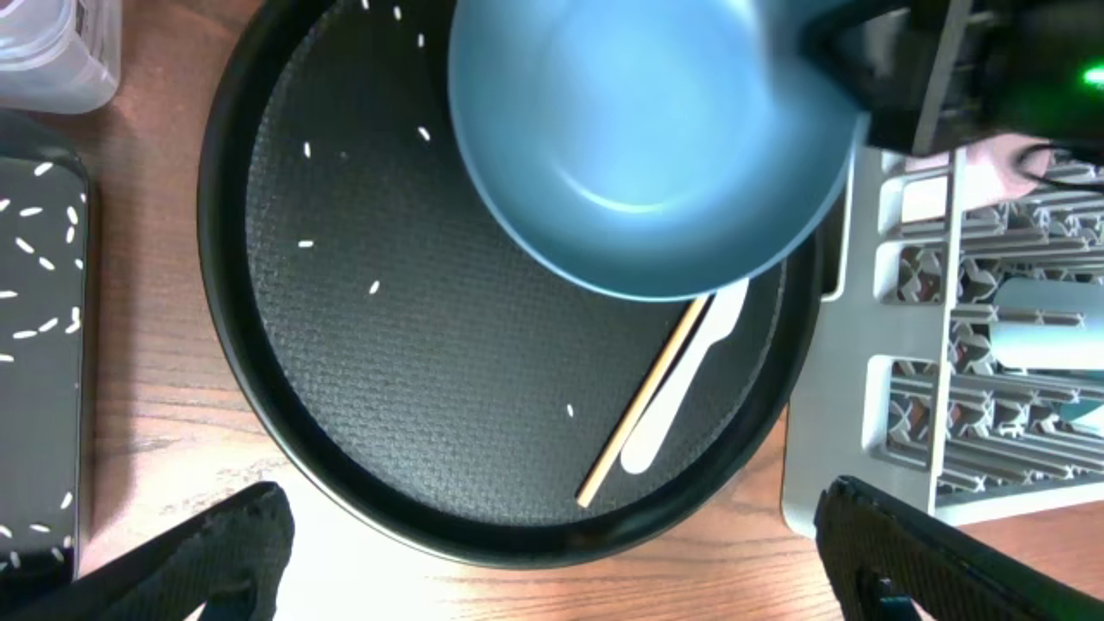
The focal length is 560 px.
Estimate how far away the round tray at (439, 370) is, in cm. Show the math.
True size: about 33.4 cm
Edges: (207, 132), (731, 474)
Size in the image = sqrt((731 - 207)^2 + (474 - 132)^2) = 626 px
Distance = focal length * true size / size in the image = 560 * 33.4 / 626 = 29.9 cm
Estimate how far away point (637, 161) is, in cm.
33.0
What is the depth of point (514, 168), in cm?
28.9
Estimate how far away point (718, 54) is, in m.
0.33
